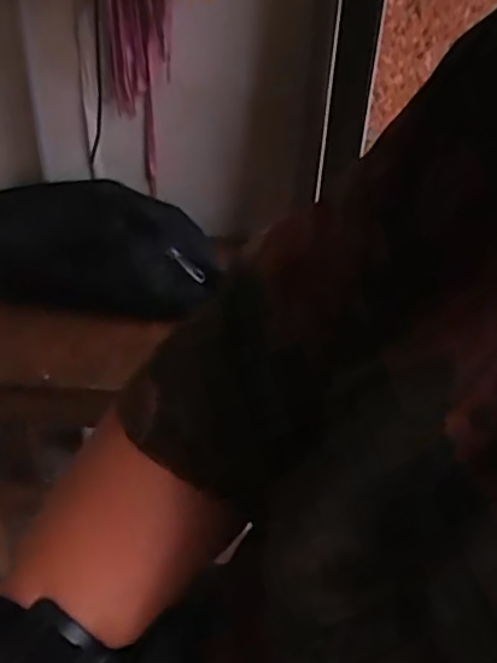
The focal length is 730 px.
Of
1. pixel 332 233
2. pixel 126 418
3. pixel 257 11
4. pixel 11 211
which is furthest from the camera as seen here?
pixel 11 211

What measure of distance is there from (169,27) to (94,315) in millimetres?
252

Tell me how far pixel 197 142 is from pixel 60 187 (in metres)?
0.138

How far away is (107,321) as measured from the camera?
645 millimetres

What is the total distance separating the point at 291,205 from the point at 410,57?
0.182 metres

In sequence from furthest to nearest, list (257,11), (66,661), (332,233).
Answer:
(257,11) → (66,661) → (332,233)

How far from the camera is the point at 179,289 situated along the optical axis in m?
0.641

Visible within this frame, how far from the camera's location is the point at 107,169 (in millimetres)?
721

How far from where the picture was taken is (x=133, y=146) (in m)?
0.721

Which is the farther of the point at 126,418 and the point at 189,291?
the point at 189,291

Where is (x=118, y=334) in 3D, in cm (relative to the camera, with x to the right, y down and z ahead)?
(-11.5, 0.3, 64.1)

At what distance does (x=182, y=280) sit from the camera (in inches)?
25.12

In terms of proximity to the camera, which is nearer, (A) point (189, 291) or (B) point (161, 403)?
(B) point (161, 403)

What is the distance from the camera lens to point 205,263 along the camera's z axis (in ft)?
2.102

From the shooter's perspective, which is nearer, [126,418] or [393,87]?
[126,418]

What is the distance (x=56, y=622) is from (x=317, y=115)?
0.531m

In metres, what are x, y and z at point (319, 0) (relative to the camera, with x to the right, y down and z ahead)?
(0.061, -0.285, 0.624)

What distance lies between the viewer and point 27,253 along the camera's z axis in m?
0.649

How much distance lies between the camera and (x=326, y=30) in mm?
647

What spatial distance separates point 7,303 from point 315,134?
1.096 feet

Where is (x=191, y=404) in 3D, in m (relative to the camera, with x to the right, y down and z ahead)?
(-0.026, 0.033, 0.324)

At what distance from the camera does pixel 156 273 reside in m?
0.641

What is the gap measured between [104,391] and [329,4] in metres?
0.389
